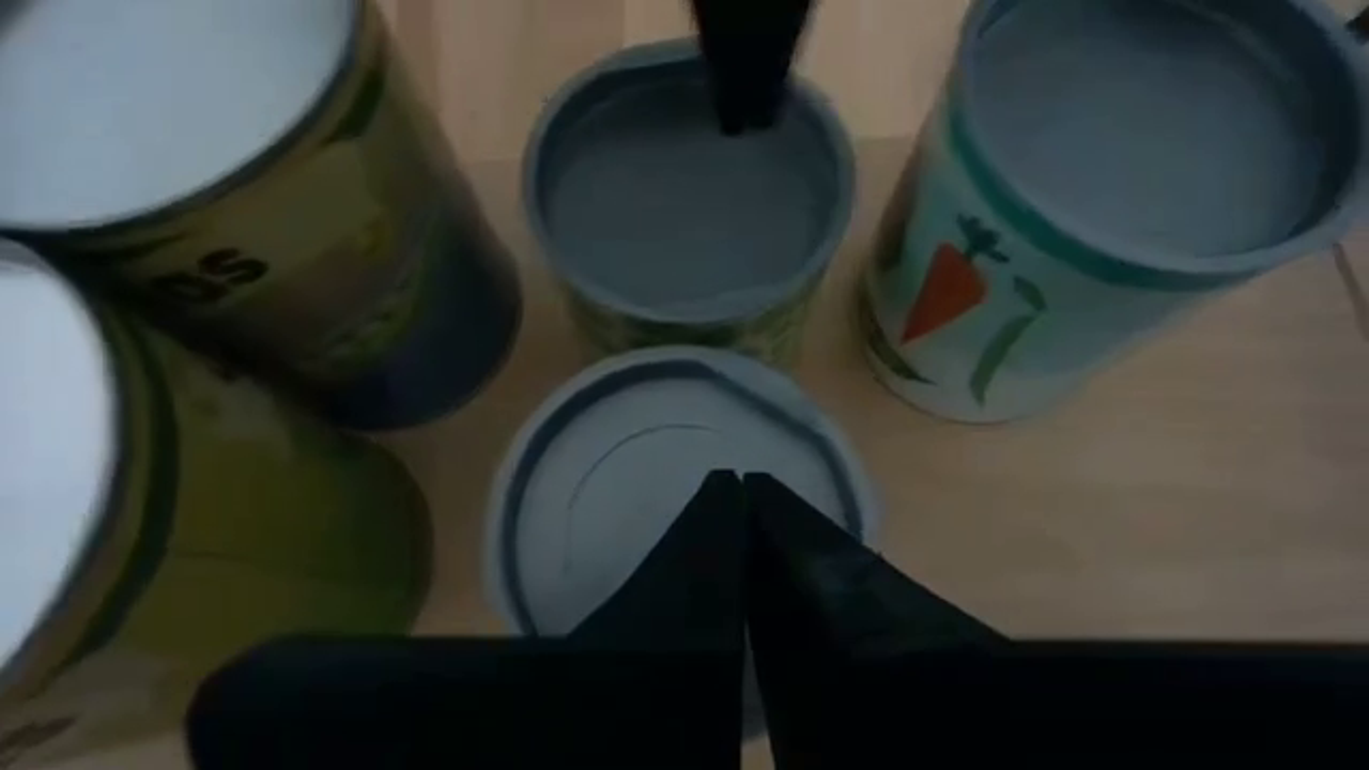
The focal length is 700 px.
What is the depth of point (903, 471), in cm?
17.7
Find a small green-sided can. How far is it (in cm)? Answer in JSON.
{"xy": [685, 204], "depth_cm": 14.1}
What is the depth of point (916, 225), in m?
0.134
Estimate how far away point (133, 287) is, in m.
0.100
